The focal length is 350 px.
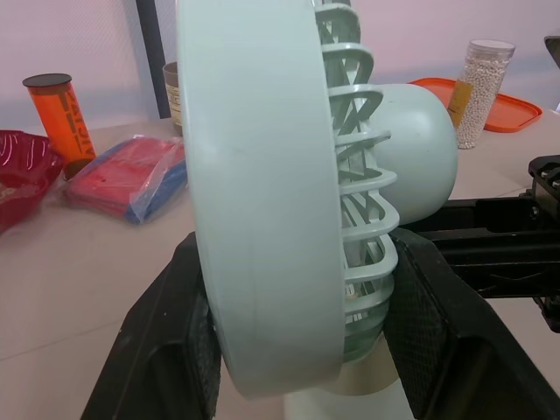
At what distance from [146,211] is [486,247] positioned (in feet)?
1.083

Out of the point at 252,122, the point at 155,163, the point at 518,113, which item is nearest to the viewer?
the point at 252,122

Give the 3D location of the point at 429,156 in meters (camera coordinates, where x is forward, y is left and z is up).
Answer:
(0.105, -0.045, 0.017)

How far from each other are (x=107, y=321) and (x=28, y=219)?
185mm

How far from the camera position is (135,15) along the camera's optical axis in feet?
1.888

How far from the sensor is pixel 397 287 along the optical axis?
0.074 meters

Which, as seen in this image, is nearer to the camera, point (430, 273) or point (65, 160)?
point (430, 273)

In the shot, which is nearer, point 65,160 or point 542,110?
point 65,160

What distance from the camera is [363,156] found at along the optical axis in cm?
7.3

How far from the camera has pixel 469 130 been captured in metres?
0.490

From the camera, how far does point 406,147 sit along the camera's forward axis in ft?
0.337

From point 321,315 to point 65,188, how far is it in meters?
0.419

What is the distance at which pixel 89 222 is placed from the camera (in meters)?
0.368

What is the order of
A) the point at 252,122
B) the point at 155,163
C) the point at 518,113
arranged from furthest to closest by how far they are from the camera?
the point at 518,113 > the point at 155,163 > the point at 252,122

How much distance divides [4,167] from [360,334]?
1.694 feet

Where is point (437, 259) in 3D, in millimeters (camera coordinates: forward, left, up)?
(69, -32, -10)

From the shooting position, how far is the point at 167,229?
361 mm

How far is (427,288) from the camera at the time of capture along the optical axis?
64mm

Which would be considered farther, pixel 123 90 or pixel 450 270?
pixel 123 90

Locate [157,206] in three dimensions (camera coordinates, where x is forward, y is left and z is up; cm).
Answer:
(38.1, 13.7, 0.4)

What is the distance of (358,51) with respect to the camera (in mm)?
70

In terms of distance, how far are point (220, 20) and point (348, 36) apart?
0.099ft

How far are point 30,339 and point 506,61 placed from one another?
601 mm
